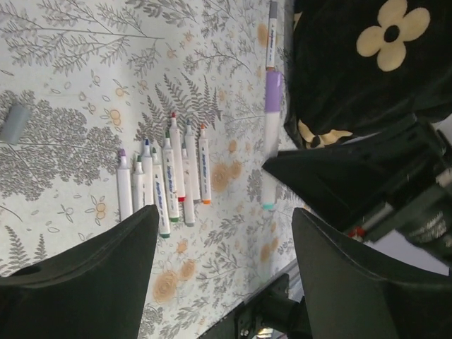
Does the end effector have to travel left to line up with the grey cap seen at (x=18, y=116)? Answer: yes
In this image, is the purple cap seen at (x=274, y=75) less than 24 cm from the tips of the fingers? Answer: yes
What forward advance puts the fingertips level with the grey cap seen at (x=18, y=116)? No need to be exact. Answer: 10 cm
